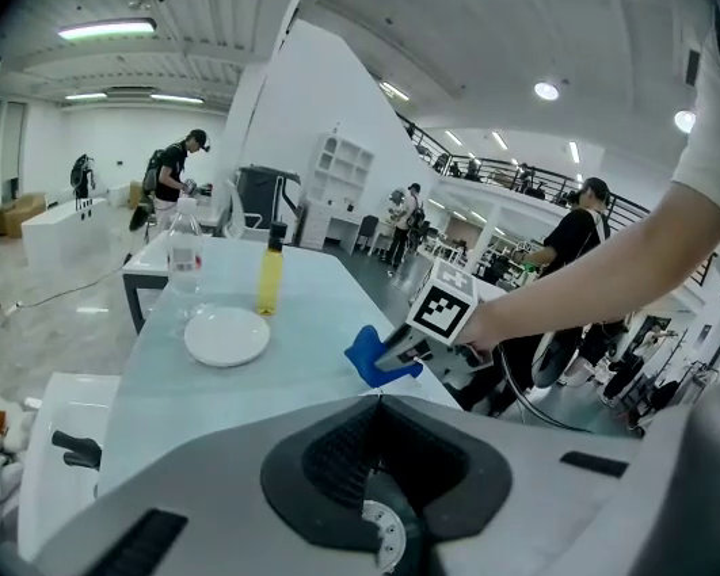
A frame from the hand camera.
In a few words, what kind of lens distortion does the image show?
Wide-angle, fisheye-style curving
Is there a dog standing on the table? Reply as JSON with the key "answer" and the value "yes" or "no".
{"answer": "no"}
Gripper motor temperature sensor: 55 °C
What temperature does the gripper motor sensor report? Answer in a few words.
55 °C
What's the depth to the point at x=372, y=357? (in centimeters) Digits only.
34
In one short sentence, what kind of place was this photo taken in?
It is a large, white indoor workspace with tables and shelves.
